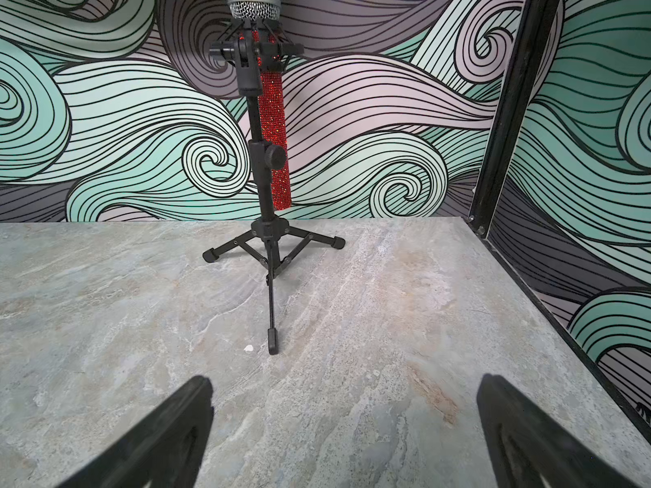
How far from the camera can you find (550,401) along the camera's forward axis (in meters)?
0.219

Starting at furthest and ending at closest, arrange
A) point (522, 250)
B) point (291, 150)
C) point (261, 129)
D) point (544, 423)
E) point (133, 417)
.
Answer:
point (291, 150) → point (522, 250) → point (261, 129) → point (133, 417) → point (544, 423)

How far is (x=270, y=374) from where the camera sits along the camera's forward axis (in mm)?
247

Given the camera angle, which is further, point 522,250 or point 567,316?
point 522,250

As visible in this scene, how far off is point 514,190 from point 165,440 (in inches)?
18.29

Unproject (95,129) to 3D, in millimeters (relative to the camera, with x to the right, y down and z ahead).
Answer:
(-362, -170, 455)

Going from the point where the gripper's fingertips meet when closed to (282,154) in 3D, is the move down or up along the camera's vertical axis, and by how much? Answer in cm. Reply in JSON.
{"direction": "up", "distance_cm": 14.2}

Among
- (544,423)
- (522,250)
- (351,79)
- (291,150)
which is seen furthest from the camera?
(291,150)

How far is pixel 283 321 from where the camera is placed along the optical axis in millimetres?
295

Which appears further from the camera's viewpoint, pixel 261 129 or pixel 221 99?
pixel 221 99

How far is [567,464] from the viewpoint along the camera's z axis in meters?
0.058

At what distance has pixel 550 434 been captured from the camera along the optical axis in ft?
0.215

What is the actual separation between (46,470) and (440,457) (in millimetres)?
269

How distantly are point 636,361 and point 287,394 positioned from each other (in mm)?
316

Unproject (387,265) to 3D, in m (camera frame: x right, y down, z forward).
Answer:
(0.086, 0.027, 0.370)

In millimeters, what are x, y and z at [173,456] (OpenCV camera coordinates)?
(-44, 58, 83)

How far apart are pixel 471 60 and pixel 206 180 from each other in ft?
1.546

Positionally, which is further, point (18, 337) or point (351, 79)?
point (351, 79)

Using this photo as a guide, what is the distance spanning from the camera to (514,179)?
1.270 ft

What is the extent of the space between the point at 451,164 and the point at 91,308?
553 millimetres

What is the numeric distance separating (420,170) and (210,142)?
36.8 cm

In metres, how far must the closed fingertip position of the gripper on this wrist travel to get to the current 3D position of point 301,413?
0.146

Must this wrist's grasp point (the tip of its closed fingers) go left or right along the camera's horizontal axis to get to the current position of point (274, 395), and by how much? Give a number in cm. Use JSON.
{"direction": "left", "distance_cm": 4.8}

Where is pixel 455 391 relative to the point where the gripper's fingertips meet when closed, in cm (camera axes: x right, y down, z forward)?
(10.4, 6.7, 13.1)

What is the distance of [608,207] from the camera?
260 mm

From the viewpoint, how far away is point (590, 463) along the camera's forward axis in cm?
5.8

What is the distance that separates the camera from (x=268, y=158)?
29.0cm
